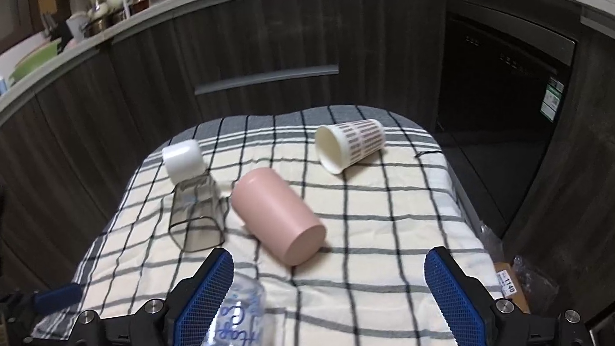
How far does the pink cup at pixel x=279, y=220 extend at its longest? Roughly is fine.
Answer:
The longest side of the pink cup at pixel x=279, y=220 is approximately 0.12 m.
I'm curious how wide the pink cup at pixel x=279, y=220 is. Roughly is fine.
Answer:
The pink cup at pixel x=279, y=220 has a width of 0.07 m.
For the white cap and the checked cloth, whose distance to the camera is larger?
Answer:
Given the white cap and the checked cloth, the farther one from the lens is the white cap.
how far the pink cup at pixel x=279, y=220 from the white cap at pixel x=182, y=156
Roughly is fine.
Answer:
The actual distance between the pink cup at pixel x=279, y=220 and the white cap is close to 0.23 m.
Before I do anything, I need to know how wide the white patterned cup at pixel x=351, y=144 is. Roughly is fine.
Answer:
Edge to edge, the white patterned cup at pixel x=351, y=144 spans 0.06 m.
